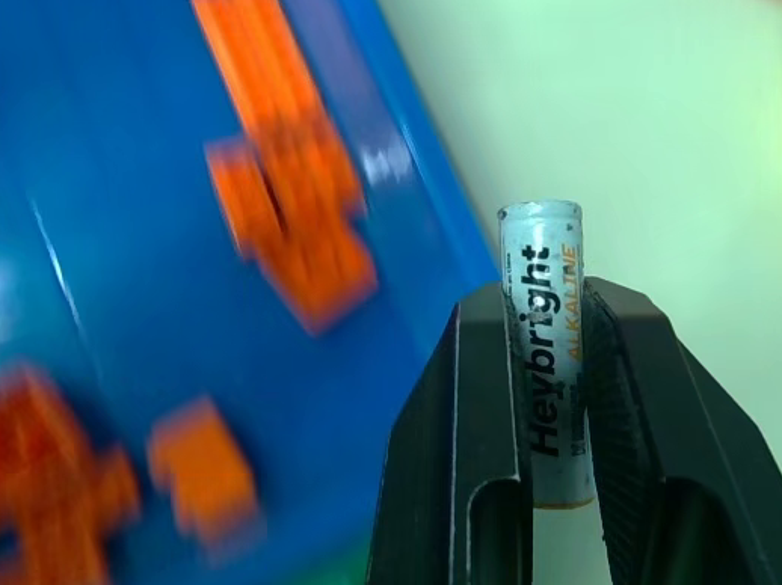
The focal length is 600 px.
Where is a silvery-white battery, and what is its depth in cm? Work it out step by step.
Pixel: (547, 346)
Opposite edges: (539, 202), (554, 508)
Span in pixels = sqrt((554 - 539)**2 + (508 - 202)**2) = 306 px
Physical span ~ 4.4 cm
Distance from the camera = focal length * physical span / span in pixels = 600 * 4.4 / 306 = 8.6 cm
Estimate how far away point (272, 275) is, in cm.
20.5
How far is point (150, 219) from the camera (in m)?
0.198
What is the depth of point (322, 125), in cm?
21.6
